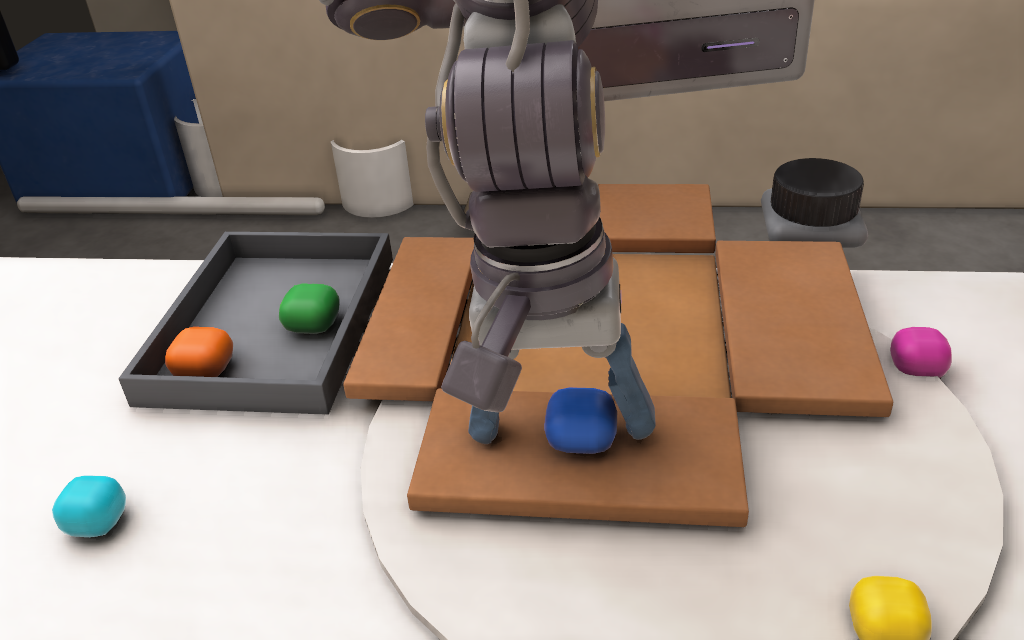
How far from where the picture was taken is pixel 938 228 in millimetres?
2517

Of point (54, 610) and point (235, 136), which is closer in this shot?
point (54, 610)

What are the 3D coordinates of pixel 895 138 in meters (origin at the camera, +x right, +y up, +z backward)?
(1.048, 0.496, -2.491)

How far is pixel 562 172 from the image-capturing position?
38.8 centimetres

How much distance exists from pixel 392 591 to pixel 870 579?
23.3cm

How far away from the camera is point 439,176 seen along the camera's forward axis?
41.9 centimetres

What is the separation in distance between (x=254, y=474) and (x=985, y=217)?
2522 millimetres

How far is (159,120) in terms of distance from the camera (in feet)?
8.906

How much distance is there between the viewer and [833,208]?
27.00 inches

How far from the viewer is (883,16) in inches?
90.84

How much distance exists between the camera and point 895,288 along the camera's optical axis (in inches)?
25.95

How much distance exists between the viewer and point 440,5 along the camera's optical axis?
0.736m

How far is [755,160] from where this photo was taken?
257.6 cm

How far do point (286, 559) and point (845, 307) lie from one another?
0.386m

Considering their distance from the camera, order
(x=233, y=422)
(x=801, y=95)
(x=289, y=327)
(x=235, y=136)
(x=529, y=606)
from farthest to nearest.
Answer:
(x=235, y=136) → (x=801, y=95) → (x=289, y=327) → (x=233, y=422) → (x=529, y=606)

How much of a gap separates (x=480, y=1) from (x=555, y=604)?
0.283 metres

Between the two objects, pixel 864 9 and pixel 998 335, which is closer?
pixel 998 335

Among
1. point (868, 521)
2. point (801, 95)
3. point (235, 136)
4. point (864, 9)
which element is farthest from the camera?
point (235, 136)

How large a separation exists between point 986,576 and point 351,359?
40.0 cm

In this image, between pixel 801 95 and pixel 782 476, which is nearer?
pixel 782 476

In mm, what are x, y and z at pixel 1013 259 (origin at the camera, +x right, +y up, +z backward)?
(1306, 158, -2372)

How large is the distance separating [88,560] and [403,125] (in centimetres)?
225.5

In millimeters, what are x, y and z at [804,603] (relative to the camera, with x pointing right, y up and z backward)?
(141, -136, -438)
